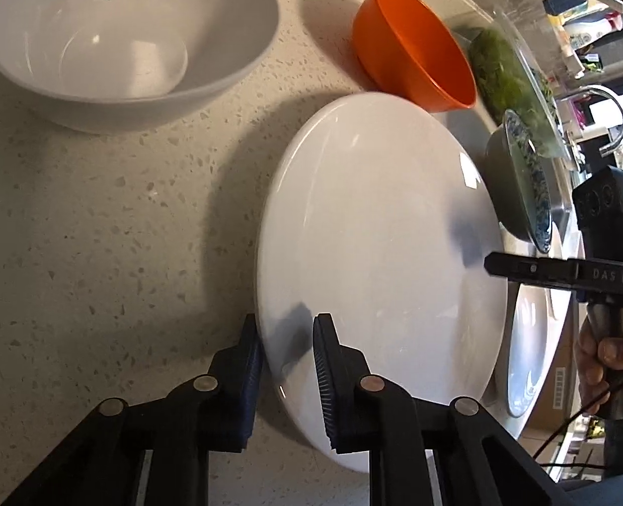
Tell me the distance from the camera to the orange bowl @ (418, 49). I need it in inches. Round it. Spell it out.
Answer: Nine inches.
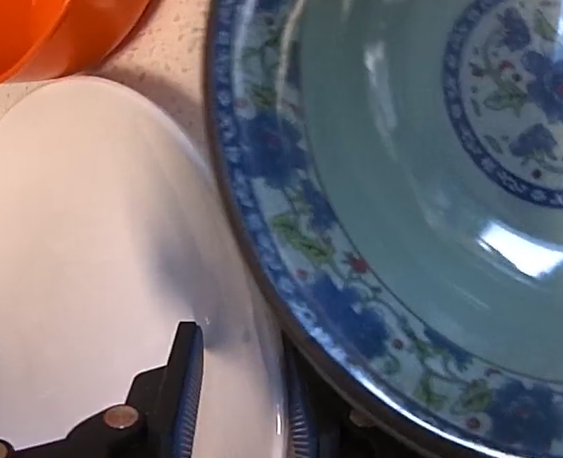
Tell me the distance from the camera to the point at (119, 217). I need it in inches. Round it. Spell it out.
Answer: Six inches.
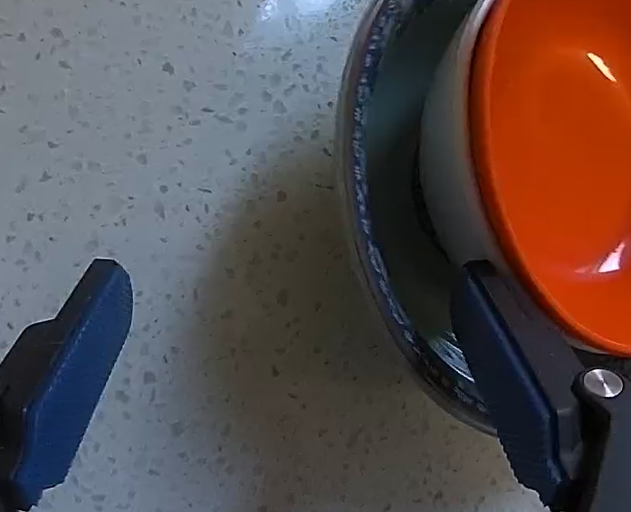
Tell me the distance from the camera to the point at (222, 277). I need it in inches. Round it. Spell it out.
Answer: Six inches.
